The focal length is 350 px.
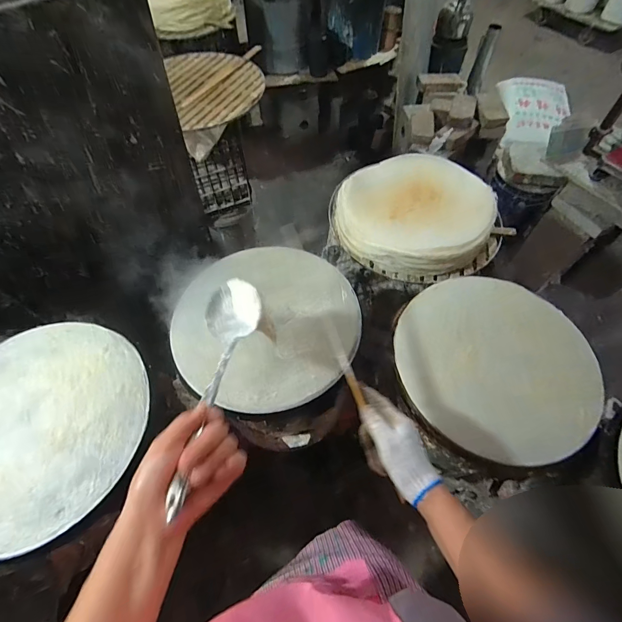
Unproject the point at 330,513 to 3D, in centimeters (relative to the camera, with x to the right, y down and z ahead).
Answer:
(7.6, 77.9, 132.7)

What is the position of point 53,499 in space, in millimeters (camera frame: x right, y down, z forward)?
(-405, 297, 543)

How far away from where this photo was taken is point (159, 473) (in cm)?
33.0

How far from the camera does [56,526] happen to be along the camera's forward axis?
1.735 ft

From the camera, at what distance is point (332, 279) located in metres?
0.769

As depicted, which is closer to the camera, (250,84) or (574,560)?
(574,560)

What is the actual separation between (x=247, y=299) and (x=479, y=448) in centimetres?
47.5

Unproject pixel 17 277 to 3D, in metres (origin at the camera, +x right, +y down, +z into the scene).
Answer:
(-0.821, -0.094, 0.966)

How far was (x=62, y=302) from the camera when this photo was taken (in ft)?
3.727

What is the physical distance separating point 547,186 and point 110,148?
5.994ft

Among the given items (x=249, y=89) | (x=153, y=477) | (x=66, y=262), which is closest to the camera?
(x=153, y=477)

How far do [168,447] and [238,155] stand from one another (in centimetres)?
127.9

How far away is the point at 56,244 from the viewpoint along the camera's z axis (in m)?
1.009

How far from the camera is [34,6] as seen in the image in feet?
2.030

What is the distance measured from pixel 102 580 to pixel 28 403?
1.513ft

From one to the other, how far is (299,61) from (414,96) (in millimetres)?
741

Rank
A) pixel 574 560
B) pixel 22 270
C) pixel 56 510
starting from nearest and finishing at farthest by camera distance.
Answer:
1. pixel 56 510
2. pixel 574 560
3. pixel 22 270

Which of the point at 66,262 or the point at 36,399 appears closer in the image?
the point at 36,399

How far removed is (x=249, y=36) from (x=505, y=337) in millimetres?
2186

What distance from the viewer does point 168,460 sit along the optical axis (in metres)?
0.337

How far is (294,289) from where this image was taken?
2.418 feet

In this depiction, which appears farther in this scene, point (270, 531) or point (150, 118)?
point (270, 531)

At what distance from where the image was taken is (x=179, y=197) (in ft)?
3.892
